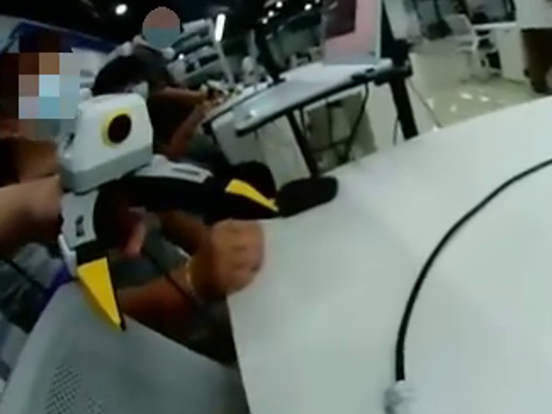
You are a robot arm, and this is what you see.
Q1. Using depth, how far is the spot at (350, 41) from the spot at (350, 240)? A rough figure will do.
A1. approximately 42 cm

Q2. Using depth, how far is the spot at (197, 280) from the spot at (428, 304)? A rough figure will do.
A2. approximately 27 cm

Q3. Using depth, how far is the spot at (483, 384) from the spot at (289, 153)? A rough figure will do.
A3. approximately 148 cm

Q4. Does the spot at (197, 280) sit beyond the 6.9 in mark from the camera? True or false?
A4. true

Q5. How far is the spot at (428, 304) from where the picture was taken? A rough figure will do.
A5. approximately 26 cm

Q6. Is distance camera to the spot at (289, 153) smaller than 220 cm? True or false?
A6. true

